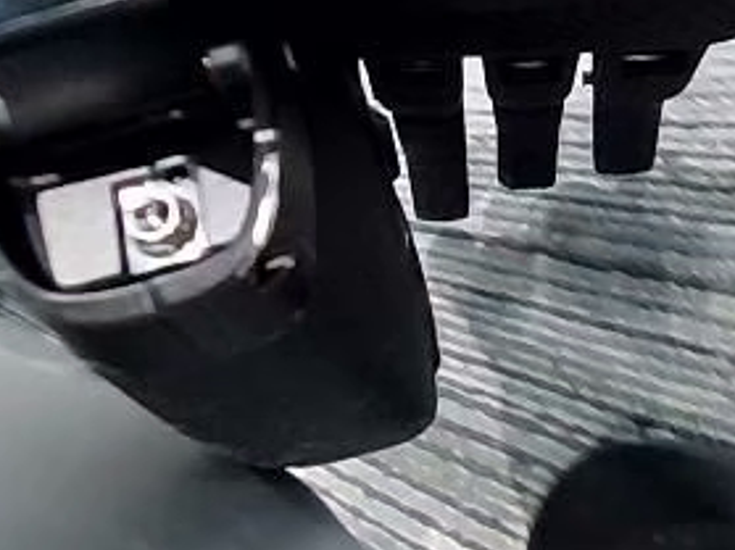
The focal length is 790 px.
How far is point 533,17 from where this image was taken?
0.237 ft

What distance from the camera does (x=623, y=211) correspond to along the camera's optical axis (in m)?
0.203

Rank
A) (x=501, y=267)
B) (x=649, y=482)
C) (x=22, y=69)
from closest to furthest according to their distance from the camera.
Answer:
(x=22, y=69), (x=649, y=482), (x=501, y=267)

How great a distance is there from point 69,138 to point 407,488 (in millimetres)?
179

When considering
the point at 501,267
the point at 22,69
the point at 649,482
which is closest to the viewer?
the point at 22,69

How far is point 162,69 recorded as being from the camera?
2.84 inches

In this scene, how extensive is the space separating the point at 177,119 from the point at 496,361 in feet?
0.529

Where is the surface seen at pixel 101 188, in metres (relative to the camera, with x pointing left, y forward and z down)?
(0.024, 0.075, -0.008)

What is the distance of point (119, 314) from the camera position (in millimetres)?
72

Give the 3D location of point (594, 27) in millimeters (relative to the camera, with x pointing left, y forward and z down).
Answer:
(-22, 74, -24)

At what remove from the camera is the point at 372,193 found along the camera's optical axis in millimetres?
91

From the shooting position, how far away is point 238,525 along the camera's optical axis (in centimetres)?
9.2

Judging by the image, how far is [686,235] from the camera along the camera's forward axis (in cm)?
19.0

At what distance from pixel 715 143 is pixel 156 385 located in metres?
0.156

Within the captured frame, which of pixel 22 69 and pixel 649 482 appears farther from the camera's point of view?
pixel 649 482

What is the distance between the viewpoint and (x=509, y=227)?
0.743 ft

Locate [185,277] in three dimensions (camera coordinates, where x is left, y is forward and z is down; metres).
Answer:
(0.016, 0.072, 0.000)

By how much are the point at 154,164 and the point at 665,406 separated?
0.150m

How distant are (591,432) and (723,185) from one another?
6.9 centimetres

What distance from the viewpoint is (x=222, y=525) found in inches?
3.59

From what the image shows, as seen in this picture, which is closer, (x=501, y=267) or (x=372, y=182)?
(x=372, y=182)

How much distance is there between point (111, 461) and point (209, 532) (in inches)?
0.52
